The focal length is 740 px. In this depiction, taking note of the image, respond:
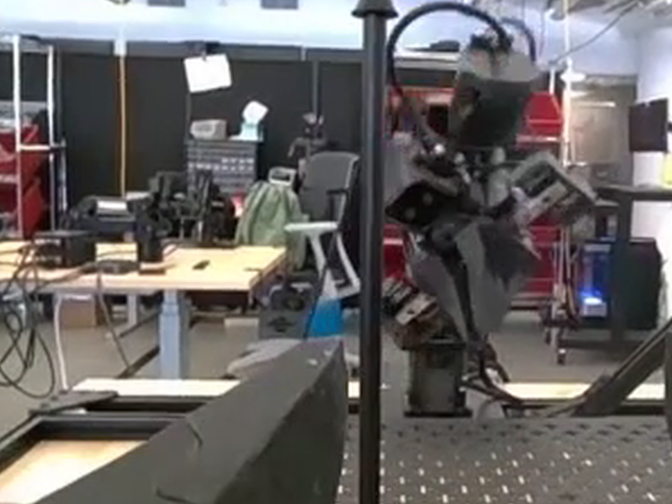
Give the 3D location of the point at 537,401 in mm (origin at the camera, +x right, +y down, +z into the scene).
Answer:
(209, 154, 738)

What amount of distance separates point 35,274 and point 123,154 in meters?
2.74

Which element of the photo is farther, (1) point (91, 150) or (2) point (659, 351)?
(1) point (91, 150)

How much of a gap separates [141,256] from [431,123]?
1.69 m

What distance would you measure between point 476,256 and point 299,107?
164.94 inches

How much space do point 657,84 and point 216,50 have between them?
2850 mm

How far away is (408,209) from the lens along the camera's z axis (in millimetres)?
519

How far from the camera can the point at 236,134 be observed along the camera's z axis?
4.55 metres

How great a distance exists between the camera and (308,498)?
0.285ft

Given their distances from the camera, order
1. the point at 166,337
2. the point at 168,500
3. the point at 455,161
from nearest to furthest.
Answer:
1. the point at 168,500
2. the point at 455,161
3. the point at 166,337

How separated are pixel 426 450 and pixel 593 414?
195 mm

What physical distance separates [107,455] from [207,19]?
181.75 inches

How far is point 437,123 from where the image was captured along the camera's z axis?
1.946 feet

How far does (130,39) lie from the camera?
4.89 m

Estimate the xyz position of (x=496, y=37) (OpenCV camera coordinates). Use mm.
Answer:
(122, -163, 541)

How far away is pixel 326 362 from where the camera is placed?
95 mm

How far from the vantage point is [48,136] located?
14.680ft

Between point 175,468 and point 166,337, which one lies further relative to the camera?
point 166,337

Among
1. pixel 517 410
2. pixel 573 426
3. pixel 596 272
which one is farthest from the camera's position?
pixel 596 272

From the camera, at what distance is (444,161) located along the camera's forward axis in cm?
51.6

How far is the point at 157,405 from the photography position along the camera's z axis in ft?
2.45

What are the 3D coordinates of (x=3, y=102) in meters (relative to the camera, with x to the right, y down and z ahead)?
(-1.848, -0.846, 4.415)
